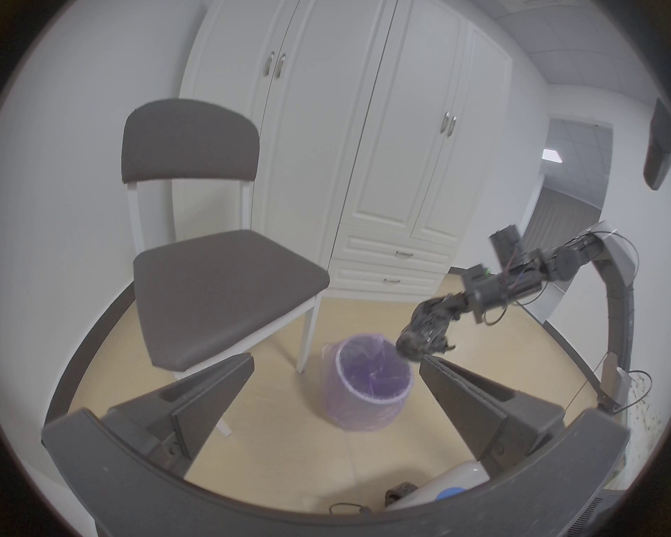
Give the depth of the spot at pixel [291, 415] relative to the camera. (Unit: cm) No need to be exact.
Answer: About 49 cm.
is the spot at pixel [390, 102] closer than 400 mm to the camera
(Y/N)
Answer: N
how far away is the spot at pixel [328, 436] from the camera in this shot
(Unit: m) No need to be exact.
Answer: Approximately 0.45 m.
